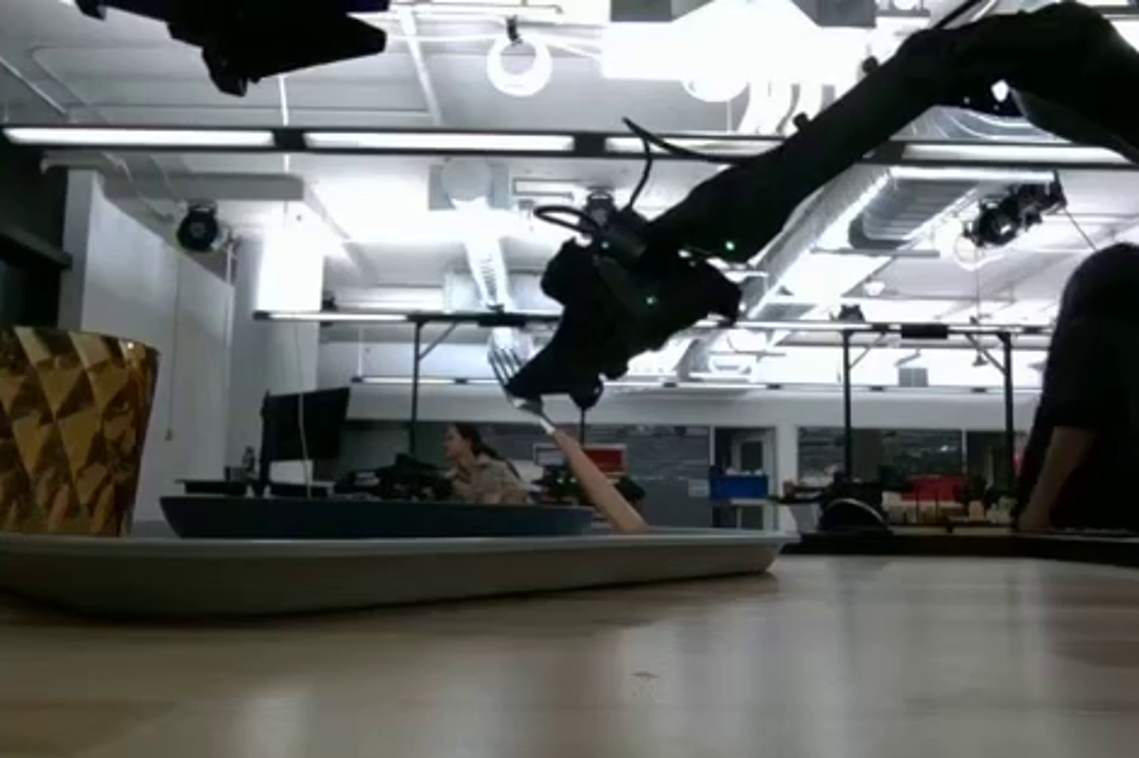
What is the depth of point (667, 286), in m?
0.663
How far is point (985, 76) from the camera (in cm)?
57.0
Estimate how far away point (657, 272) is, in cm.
67.6
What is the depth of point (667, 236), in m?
0.667
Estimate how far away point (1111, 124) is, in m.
0.478
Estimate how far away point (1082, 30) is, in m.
0.474
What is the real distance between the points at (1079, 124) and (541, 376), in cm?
39.7
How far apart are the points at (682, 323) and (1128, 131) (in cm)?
32.1
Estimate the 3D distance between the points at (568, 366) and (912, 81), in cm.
32.0
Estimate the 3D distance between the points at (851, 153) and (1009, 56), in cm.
12.6
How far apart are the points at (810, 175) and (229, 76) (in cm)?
42.2
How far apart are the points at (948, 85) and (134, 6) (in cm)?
52.0
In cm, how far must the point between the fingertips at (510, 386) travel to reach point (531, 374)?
2.0
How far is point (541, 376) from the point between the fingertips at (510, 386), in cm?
2.7
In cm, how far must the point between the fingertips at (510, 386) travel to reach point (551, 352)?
4.3
